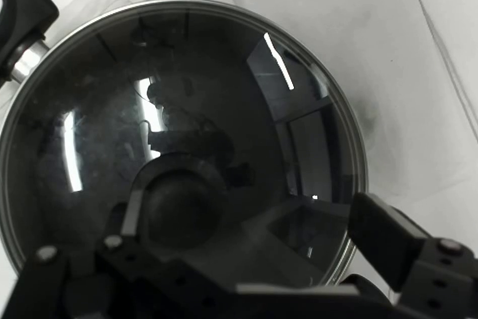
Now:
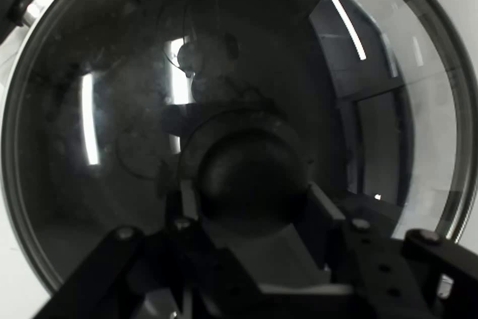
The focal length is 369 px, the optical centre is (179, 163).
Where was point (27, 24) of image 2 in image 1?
[16, 79]
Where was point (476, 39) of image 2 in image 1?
[416, 57]
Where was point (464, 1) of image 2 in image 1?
[401, 25]
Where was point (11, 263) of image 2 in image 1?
hidden
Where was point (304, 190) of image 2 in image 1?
moved
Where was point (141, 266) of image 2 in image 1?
on the gripper
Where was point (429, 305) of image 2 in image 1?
on the gripper
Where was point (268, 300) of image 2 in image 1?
on the gripper
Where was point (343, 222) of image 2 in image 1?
on the gripper
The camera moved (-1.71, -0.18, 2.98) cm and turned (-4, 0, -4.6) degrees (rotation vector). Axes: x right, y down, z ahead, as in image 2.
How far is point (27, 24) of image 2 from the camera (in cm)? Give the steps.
Same point in image 1: (16, 79)
Lens distortion: small
With the camera's turn undone = (16, 79) rotated by (4, 0, 4.6) degrees = (21, 38)
Disparity in y = 38 − 24 = 14 px
Pixels from centre = 38 − 163 = -125 px
Depth = (focal length × move down − pixels from centre × move ahead) / disparity = (369 × (-0.18) − (-125) × 2.98) / 14 = (-66.42 − (-372.5)) / 14 = 306.08 / 14 = 21.9 cm
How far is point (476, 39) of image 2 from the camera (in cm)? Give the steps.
Same point in image 1: (416, 57)
Lens distortion: small
With the camera's turn undone = (416, 57) rotated by (4, 0, 4.6) degrees = (430, 49)
Disparity in x = 430 − 476 = -46 px
Pixels from centre = 430 − 179 = 251 px
Depth = (focal length × move right − pixels from centre × move ahead) / disparity = (369 × (-1.71) − 251 × 2.98) / (-46) = (-630.99 − 747.98) / (-46) = -1378.97 / (-46) = 30.0 cm
